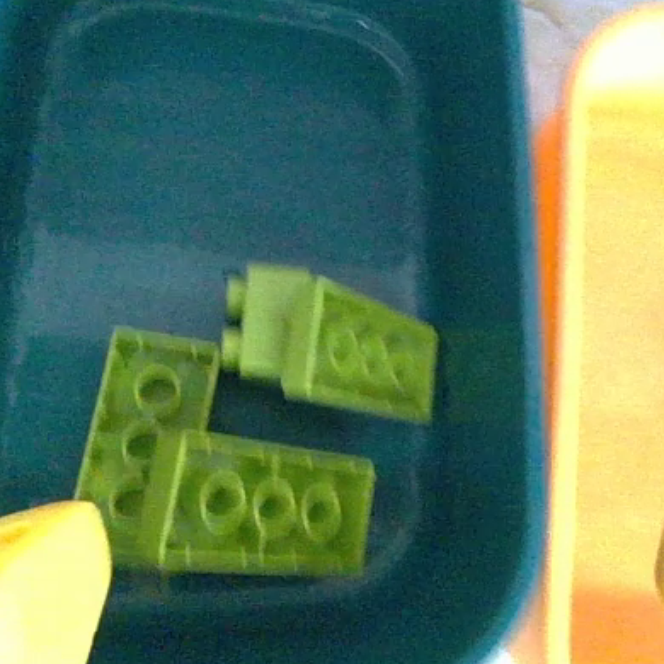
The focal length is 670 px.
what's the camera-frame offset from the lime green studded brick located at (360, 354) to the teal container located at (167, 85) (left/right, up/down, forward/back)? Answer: left 7.0 centimeters; up 9.3 centimeters; forward 3.8 centimeters
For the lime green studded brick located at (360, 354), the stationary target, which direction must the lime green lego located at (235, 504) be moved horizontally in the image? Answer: right
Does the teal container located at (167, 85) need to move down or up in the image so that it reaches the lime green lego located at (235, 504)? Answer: down
